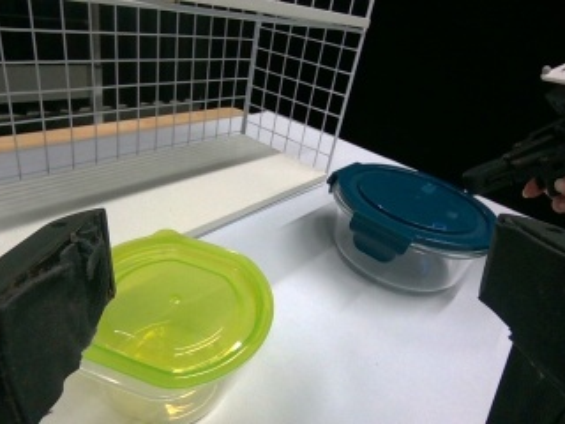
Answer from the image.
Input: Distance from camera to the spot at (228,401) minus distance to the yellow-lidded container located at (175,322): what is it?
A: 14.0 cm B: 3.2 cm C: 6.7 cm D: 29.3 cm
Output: B
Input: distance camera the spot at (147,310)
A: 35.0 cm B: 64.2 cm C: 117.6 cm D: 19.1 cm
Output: D
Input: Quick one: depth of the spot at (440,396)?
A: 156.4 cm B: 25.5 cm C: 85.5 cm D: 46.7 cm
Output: B
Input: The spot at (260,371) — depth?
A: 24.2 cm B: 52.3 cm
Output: A
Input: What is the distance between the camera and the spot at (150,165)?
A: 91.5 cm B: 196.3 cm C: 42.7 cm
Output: C
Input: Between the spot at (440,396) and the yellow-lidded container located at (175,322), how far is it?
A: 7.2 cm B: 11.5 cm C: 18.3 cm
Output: C
